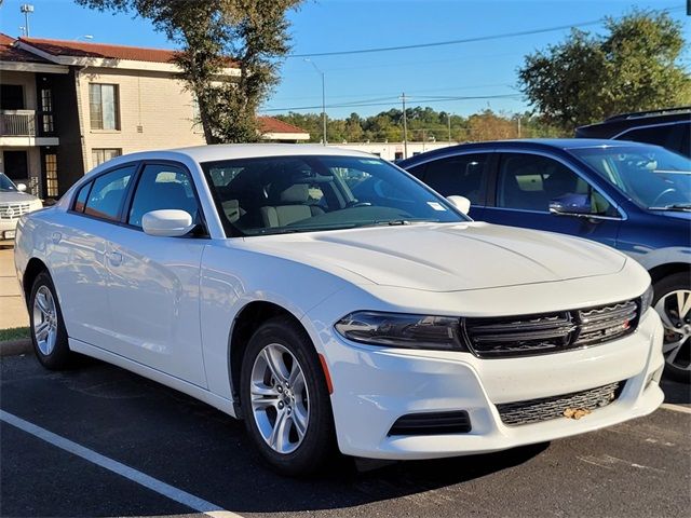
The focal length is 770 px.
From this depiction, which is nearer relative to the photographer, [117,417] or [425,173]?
[117,417]

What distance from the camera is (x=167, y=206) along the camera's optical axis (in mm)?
4832

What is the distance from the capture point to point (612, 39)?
3325cm

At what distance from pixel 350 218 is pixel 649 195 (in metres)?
2.54

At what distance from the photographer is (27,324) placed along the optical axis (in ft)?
25.3

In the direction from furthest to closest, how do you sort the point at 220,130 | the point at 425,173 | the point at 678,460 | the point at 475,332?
1. the point at 220,130
2. the point at 425,173
3. the point at 678,460
4. the point at 475,332

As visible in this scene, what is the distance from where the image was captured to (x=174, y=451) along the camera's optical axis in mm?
4180

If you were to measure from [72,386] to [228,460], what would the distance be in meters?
2.02

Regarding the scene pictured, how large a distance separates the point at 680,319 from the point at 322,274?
2.96 metres

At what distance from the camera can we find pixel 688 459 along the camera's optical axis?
397 cm

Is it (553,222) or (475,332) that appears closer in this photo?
(475,332)

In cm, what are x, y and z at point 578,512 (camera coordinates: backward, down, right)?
(-335, 111, 102)

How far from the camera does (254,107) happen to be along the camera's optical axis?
100.0ft

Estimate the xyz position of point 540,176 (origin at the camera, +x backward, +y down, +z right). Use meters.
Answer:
(-6.27, -0.68, 1.59)

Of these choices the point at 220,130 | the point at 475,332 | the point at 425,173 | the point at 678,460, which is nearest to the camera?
the point at 475,332

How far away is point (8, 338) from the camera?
6.70 meters

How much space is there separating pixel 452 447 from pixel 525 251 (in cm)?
120

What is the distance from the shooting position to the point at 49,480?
3.85 meters

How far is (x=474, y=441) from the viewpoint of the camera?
10.6ft

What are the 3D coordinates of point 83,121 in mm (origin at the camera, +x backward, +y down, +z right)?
(-31734, -5700, -10841)

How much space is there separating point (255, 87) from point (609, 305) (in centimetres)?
2797

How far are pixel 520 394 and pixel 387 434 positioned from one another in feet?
1.95

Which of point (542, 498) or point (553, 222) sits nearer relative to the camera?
point (542, 498)
